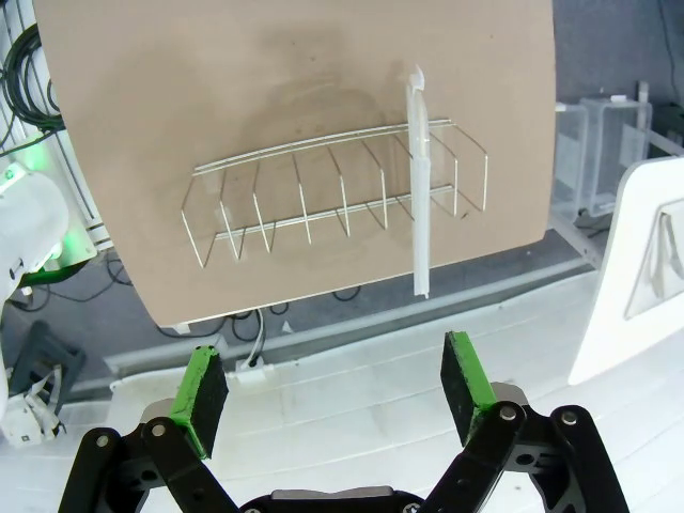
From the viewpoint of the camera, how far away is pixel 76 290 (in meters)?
1.45

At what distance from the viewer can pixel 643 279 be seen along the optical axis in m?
0.69

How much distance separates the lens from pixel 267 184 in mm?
434

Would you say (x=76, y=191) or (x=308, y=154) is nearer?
(x=308, y=154)

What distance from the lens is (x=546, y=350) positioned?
5.226 ft

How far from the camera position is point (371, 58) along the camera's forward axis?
37.2 centimetres

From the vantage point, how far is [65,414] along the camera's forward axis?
5.586ft

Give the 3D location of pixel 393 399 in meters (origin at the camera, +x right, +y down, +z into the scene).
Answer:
(0.199, 0.574, 1.566)

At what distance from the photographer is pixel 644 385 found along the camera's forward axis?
1.28m

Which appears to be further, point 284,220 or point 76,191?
point 76,191

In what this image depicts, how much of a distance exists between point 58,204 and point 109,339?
138.5 centimetres

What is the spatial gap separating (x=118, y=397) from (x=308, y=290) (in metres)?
1.70

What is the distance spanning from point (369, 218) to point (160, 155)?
0.26 meters

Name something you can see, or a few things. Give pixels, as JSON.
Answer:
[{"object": "spare lid", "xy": [419, 182]}, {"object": "wire rack", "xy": [332, 187]}]

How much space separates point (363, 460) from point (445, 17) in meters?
1.45

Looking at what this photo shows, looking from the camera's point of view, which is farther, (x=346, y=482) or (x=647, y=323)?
(x=346, y=482)

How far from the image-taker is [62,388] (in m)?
1.46

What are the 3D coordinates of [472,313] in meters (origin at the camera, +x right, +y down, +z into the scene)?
(0.624, 0.250, 1.842)
